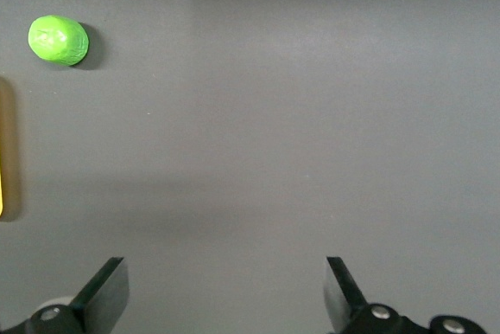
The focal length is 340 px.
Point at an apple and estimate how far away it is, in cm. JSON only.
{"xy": [58, 39], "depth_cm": 48.5}
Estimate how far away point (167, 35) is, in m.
0.543
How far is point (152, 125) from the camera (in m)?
0.571
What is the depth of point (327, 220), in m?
0.591
